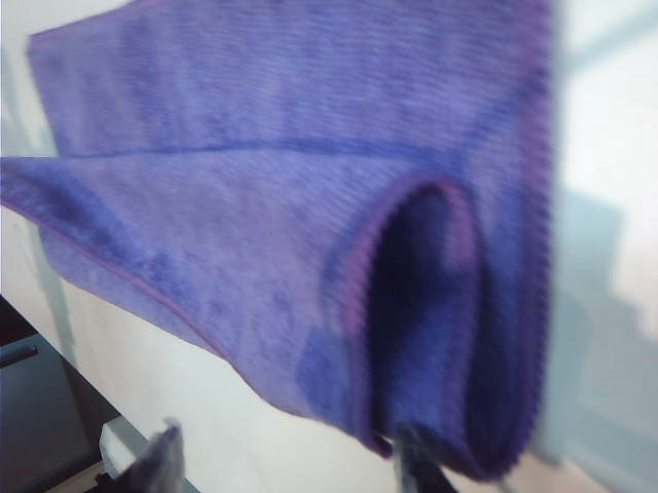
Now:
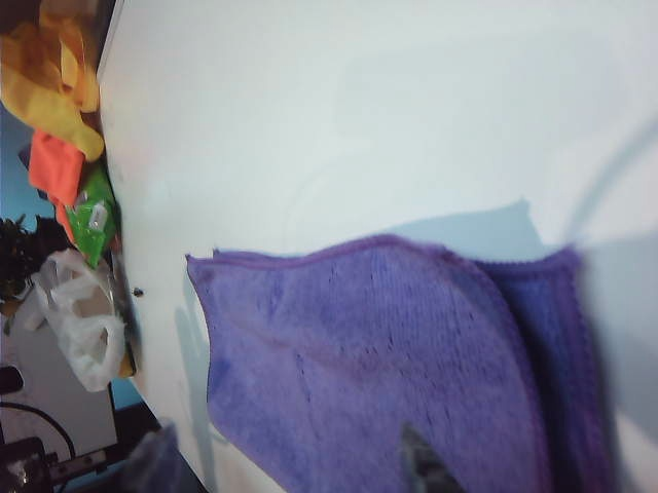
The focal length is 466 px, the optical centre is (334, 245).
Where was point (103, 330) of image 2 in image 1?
out of view
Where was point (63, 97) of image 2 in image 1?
out of view
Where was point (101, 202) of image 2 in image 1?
out of view
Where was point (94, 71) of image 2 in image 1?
out of view
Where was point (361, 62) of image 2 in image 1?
out of view
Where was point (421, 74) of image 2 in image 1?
out of view
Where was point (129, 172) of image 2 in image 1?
out of view
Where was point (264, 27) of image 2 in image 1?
out of view
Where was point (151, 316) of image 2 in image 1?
out of view
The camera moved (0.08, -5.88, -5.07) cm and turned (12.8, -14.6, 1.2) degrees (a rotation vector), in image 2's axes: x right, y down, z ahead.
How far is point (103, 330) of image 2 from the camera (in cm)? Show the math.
Match in image 1: out of view, so can't triangulate
Depth ≈ 77.3 cm
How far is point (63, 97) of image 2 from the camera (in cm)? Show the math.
Match in image 1: out of view, so can't triangulate
Depth ≈ 71.5 cm
